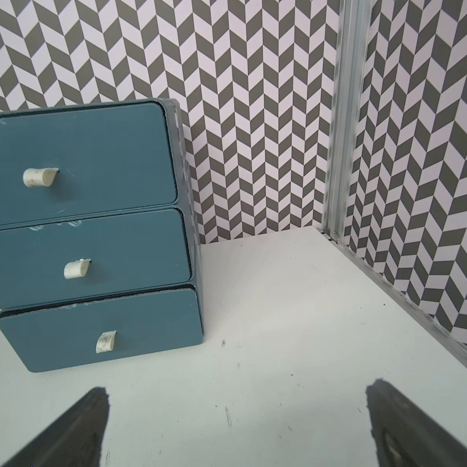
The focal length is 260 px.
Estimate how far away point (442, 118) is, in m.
0.298
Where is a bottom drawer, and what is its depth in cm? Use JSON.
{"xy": [104, 335], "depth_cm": 25.5}
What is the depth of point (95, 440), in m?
0.086
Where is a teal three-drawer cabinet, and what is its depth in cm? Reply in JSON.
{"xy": [55, 170], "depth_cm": 18.3}
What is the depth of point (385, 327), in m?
0.304
